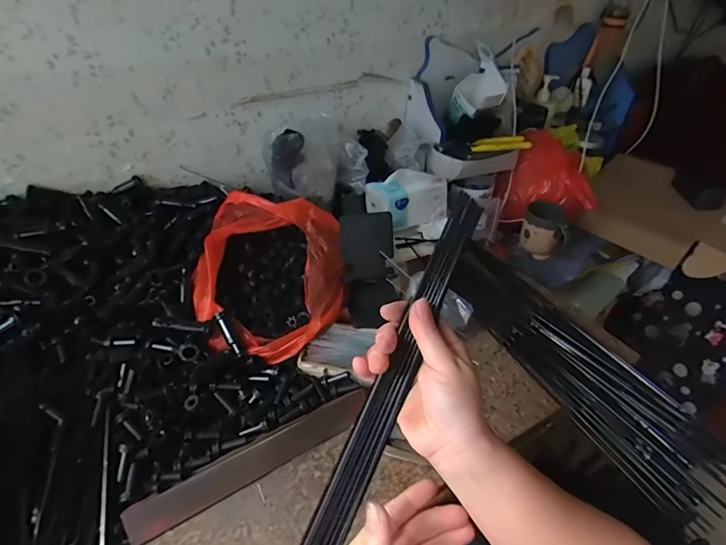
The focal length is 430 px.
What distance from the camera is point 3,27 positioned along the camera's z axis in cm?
58.8

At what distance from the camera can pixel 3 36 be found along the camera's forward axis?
23.32 inches

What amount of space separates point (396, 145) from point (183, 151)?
0.414m

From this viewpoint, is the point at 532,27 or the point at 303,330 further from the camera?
the point at 532,27

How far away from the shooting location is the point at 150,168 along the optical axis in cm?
79.5

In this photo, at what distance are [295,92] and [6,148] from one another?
471 mm

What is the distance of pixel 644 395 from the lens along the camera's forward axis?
55.4cm

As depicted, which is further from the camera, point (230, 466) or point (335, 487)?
point (230, 466)

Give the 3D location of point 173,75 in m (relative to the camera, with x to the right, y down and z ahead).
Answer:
(-0.313, -0.326, 0.716)

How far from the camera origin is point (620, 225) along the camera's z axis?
956mm

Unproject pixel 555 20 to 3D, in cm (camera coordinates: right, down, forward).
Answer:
(48.2, -62.9, 105.2)

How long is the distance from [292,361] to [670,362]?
3.861 feet

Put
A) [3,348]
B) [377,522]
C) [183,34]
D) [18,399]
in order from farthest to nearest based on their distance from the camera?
[183,34] → [3,348] → [18,399] → [377,522]

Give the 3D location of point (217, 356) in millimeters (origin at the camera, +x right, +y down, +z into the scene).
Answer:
(-189, 109, 561)

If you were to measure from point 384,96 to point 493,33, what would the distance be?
12.91 inches

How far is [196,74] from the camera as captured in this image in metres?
0.733

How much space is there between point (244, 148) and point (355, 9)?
0.335m

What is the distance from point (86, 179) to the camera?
0.737 meters

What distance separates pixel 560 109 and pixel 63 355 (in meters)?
1.231

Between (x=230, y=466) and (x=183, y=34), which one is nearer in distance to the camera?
(x=230, y=466)

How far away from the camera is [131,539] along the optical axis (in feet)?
1.431

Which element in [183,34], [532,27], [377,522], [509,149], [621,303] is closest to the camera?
[377,522]

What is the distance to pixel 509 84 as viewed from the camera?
0.900 metres
